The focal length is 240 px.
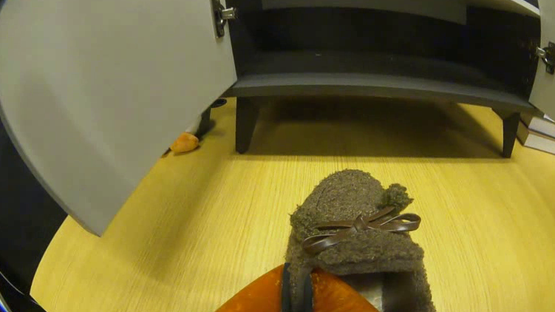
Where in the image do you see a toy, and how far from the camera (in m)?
(185, 143), 0.398 m

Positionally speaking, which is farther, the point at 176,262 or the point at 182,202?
the point at 182,202

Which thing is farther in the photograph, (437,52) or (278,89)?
(437,52)

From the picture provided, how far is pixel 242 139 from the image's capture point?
1.245ft

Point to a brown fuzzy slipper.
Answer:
(357, 228)

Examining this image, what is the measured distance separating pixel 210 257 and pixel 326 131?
0.29 meters

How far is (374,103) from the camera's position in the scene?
0.46m

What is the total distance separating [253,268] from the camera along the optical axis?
220mm

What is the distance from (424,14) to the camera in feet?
1.11

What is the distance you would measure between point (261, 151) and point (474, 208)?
0.33m

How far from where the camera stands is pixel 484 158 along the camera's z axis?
0.28 m

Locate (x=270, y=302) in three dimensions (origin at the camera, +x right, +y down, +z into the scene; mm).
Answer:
(-5, 76, 89)

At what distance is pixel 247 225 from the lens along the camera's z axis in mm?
267

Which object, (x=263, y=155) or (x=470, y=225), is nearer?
(x=470, y=225)

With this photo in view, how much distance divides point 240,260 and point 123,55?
0.787 feet

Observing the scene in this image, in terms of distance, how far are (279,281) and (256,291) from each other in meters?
0.02

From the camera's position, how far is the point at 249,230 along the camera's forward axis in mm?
262

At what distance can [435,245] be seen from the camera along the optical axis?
19.6cm

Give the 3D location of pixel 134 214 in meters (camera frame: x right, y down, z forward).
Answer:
(-0.216, 0.094, 0.298)

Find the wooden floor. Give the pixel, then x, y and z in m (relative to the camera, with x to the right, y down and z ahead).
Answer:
[185,242], at (-0.114, 0.117, 0.254)
